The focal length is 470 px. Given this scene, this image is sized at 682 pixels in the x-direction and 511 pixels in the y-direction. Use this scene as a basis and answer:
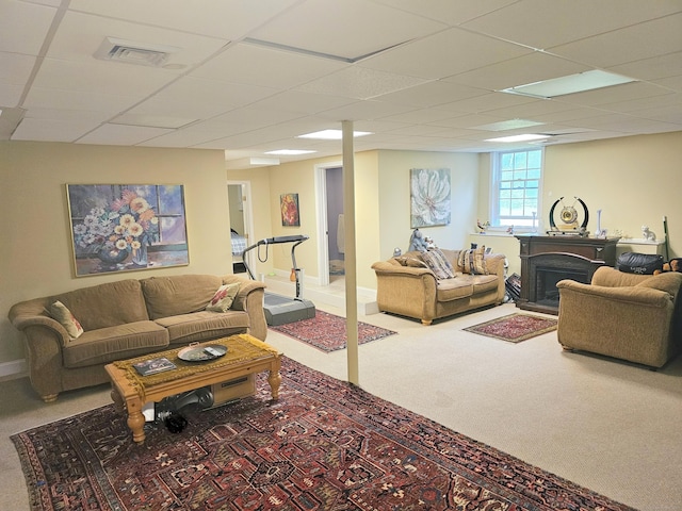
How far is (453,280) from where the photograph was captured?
6363 millimetres

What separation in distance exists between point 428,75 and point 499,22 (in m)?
0.76

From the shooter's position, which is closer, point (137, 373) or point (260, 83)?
point (260, 83)

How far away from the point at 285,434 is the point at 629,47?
302 cm

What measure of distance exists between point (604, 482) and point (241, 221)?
986 cm

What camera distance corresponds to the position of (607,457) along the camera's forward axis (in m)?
2.92

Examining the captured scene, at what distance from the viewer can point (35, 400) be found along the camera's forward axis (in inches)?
155

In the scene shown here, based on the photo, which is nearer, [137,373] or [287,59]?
[287,59]

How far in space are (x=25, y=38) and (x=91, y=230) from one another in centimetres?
338

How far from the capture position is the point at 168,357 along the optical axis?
12.3 ft

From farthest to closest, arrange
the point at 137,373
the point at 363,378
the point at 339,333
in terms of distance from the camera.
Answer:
1. the point at 339,333
2. the point at 363,378
3. the point at 137,373

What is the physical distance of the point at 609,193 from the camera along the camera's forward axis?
643 centimetres

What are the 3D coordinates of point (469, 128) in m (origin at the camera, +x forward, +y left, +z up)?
(4.71, -1.30, 1.29)

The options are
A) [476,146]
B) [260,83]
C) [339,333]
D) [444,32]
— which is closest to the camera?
[444,32]

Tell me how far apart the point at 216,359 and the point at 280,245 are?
5.44m

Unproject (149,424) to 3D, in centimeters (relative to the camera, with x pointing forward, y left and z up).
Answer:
(347, 143, -126)

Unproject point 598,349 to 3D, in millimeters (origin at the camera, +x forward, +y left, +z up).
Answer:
(4539, -2511, -920)

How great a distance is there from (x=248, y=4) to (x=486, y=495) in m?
2.62

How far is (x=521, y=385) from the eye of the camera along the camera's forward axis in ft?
13.1

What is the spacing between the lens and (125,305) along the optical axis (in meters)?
4.72

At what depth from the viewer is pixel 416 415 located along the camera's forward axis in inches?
138

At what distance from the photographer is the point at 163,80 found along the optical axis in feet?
7.87

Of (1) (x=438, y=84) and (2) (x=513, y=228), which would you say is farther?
(2) (x=513, y=228)
